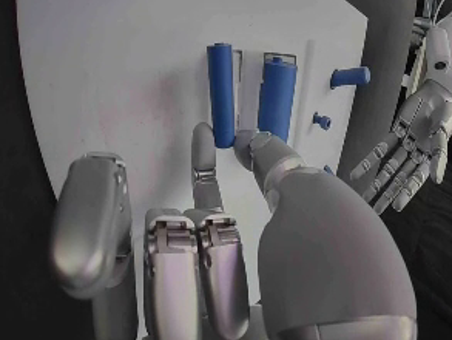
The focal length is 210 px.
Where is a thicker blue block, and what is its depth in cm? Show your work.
Pixel: (278, 96)
Edge pixels: (259, 95), (293, 99)
Size in pixels = sqrt((293 - 259)^2 + (99 - 95)^2) = 34 px
Actual size ≈ 2.6 cm
Depth = focal length * actual size / size in pixels = 210 * 2.6 / 34 = 16.1 cm
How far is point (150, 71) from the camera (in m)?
0.109
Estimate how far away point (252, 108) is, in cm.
15.6
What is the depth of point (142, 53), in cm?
10.1
